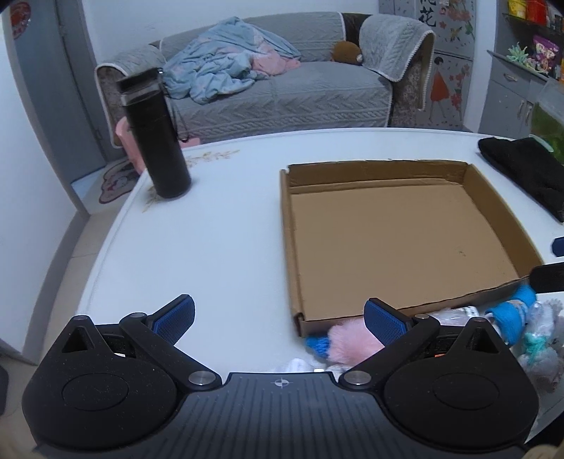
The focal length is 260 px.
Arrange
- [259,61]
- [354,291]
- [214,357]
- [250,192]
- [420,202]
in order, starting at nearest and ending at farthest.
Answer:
[214,357], [354,291], [420,202], [250,192], [259,61]

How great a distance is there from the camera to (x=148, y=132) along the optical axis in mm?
336

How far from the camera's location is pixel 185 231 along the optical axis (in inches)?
14.64

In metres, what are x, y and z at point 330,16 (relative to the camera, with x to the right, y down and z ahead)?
(0.314, -1.428, 1.204)

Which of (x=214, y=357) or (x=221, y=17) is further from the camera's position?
(x=221, y=17)

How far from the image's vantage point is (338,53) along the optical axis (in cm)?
130.2

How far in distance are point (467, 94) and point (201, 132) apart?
1711 millimetres

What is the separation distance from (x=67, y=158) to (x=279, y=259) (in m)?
2.230

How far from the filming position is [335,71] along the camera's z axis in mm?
1178

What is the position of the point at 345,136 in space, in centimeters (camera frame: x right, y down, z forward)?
(13.9, -22.1, 52.3)

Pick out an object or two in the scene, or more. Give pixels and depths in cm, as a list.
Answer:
- white desk (212,229): 36.9 cm
- crumpled blanket (219,64): 106.8 cm
- grey sofa (282,88): 108.8 cm

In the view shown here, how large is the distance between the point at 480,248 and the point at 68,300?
1413mm

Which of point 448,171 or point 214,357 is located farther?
point 448,171

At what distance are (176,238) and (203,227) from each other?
4.4cm

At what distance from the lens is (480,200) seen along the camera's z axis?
1.085ft

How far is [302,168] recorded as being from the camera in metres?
0.377

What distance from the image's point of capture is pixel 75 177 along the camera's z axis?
5.499 feet

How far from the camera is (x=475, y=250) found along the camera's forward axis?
289 mm
